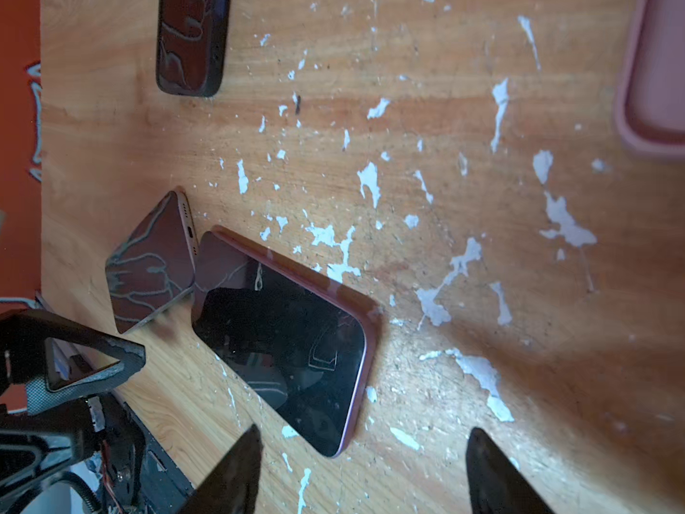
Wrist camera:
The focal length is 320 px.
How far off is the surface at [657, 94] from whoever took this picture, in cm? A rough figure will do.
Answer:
Maybe 9cm.
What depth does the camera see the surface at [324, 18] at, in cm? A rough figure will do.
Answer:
I'd say 16cm.
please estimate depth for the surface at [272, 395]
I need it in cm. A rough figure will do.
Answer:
It's about 18cm away.
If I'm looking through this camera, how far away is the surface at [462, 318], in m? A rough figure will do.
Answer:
Somewhere near 0.12m.
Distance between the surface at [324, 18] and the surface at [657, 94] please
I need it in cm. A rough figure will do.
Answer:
Close to 14cm.
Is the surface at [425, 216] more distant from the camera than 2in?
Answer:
Yes.
